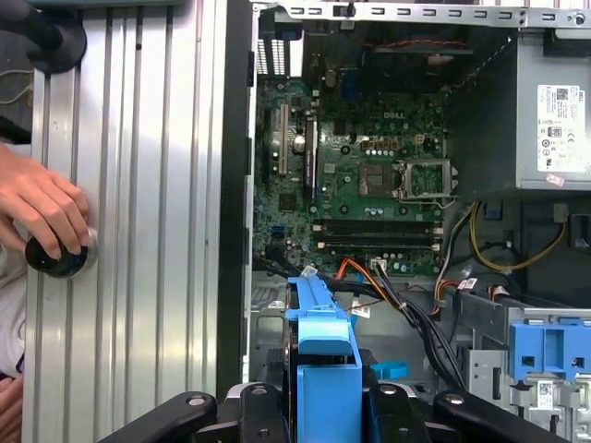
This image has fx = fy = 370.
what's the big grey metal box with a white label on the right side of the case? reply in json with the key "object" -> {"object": "power supply"}
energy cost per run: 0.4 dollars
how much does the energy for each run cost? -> it costs 0.4 dollars per run.
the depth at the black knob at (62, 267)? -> Somewhere near 43.6 centimetres.
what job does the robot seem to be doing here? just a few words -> working inside a desktop computer
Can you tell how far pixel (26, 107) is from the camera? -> That's 135.1 centimetres.
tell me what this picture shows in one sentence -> a gripper holds a blue plastic part over an open desktop computer case with a green motherboard and cables inside, while a person's hand rests on a black round thing on the metal surface at the left.
